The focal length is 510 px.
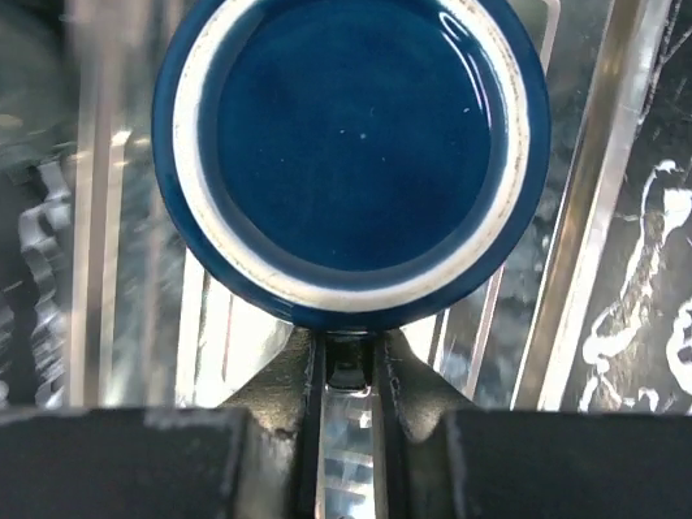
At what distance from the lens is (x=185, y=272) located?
26.4 cm

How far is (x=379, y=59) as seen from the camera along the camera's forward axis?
92 mm

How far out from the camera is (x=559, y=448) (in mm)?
32

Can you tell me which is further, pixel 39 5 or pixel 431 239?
pixel 39 5

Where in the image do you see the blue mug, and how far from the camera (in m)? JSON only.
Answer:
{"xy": [355, 133], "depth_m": 0.095}

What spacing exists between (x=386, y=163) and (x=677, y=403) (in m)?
0.241

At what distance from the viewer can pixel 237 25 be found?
0.293ft

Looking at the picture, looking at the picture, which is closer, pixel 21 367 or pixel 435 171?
pixel 435 171

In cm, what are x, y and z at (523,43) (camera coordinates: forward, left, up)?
(8.7, -3.1, 3.8)

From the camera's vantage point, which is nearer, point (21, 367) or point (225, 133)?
point (225, 133)

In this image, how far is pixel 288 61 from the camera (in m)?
0.094

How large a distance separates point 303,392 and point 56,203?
23.3cm

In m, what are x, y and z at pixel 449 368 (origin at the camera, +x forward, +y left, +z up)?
(0.260, -0.053, -0.056)

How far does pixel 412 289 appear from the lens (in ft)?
0.318

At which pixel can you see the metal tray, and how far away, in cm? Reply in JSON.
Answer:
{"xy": [574, 263], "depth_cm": 24.1}

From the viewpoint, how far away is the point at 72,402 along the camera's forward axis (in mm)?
285

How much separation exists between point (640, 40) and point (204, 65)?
209 millimetres

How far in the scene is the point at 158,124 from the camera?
0.309 ft

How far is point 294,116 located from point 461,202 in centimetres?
3.5
